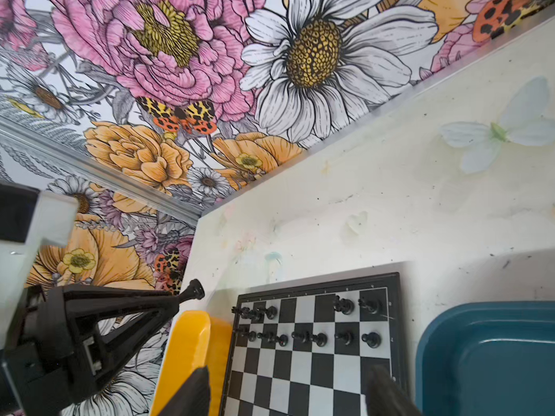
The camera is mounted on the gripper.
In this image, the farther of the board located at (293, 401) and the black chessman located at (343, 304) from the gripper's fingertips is the board.
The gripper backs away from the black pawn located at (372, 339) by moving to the left.
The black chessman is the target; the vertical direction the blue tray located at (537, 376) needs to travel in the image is up.
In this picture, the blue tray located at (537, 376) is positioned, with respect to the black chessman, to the right.
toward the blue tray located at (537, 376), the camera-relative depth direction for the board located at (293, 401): closer
